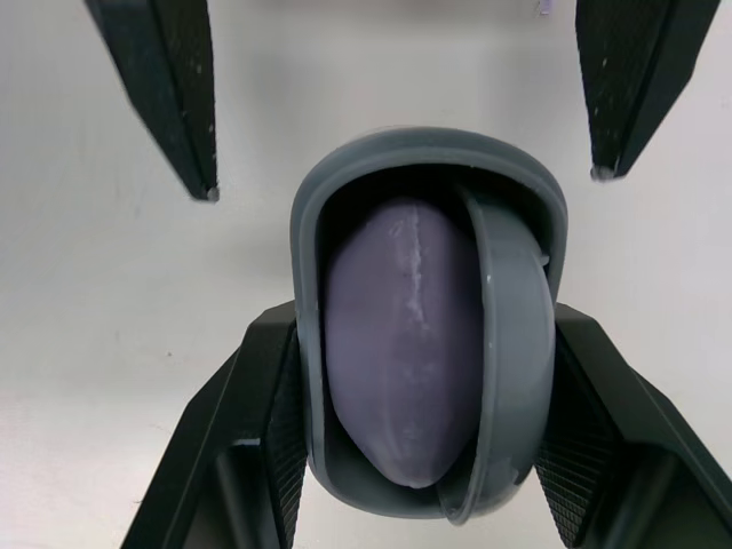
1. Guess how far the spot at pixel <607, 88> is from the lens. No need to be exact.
8 centimeters
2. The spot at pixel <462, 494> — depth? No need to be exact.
7 centimeters
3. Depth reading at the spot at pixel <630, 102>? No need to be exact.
8 centimeters
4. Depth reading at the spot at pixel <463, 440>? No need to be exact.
6 centimeters
